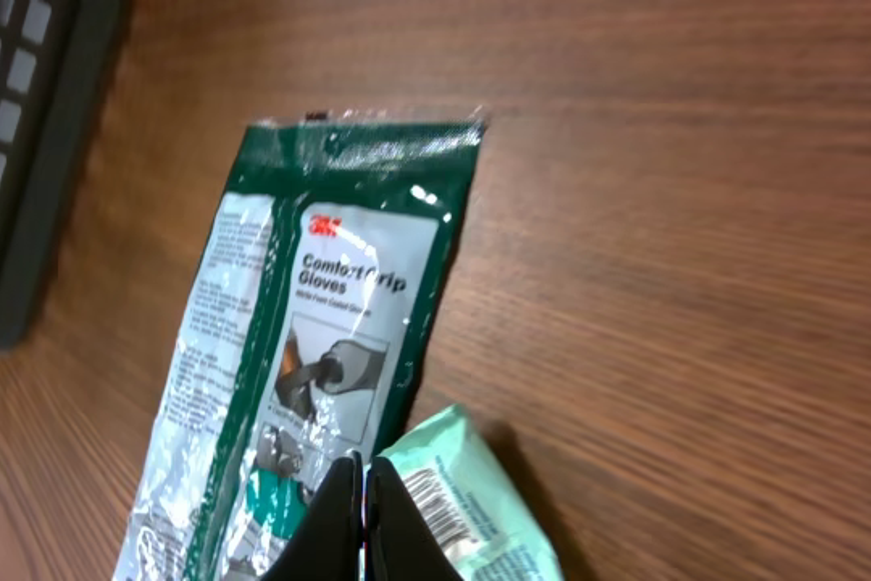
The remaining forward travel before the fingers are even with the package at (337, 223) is 13.6 centimetres.
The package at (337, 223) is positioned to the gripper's left.
